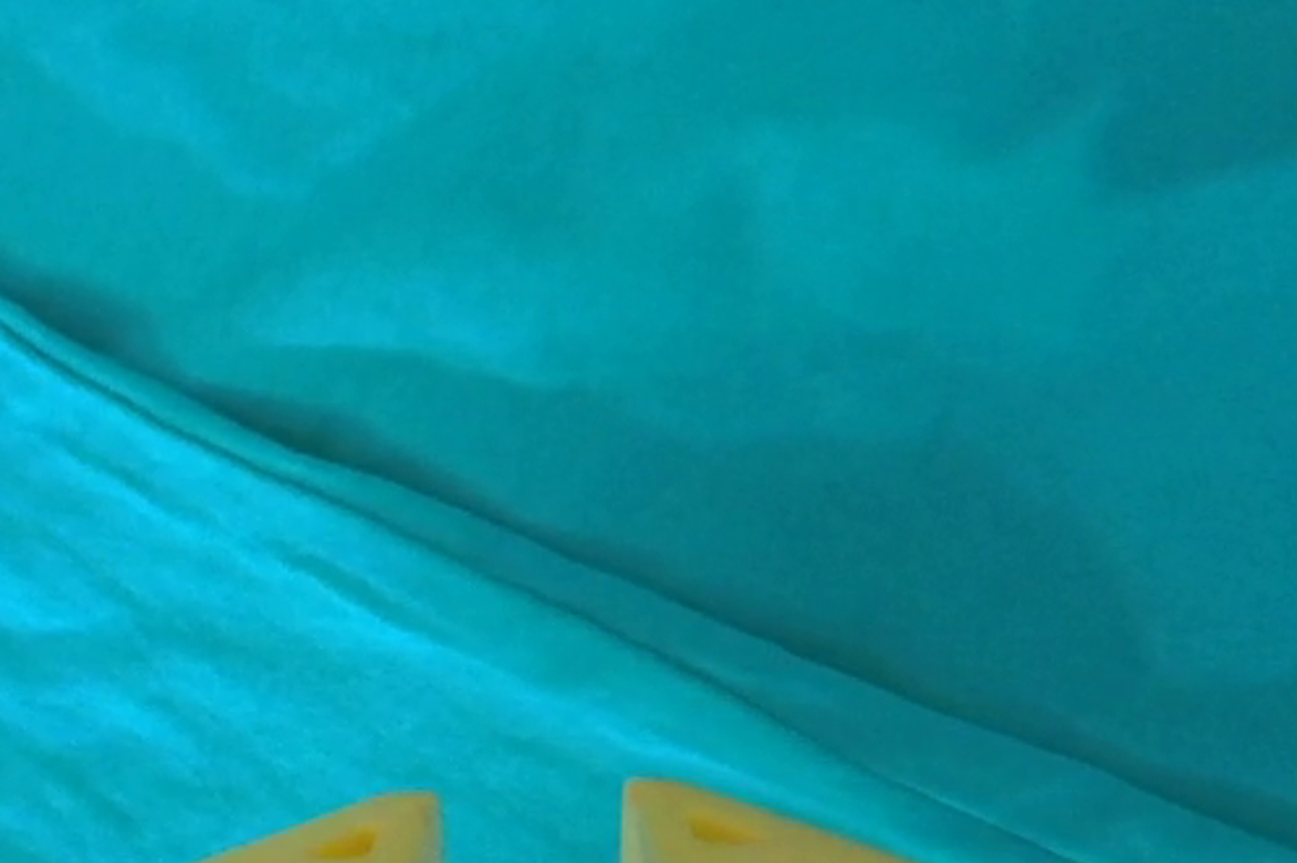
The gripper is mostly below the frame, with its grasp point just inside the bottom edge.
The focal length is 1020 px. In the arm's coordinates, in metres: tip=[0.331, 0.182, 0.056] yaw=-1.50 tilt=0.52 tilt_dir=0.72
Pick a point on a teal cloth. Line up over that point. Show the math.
Teal cloth: at (513, 367)
Going straight down, the gripper lands at: (622, 727)
Offset right in the image ≈ -0.013 m
Offset up in the image ≈ 0.044 m
Image right, in the arm's axes = (cos(yaw), sin(yaw)) = (cos(-1.50), sin(-1.50)) = (0.071, -0.997)
Image up, in the arm's axes = (-sin(yaw), cos(yaw)) = (0.997, 0.071)
Move = offset right × image right + offset up × image up = -0.013 × (0.071, -0.997) + 0.044 × (0.997, 0.071) = (0.043, 0.016) m
New position = tip + move = (0.331, 0.182) + (0.043, 0.016) = (0.374, 0.198) m
Length of the move = √(0.043² + 0.016²) = 0.046 m
Already lined up (within 0.02 m)? 0.046 ≥ 0.02, so no
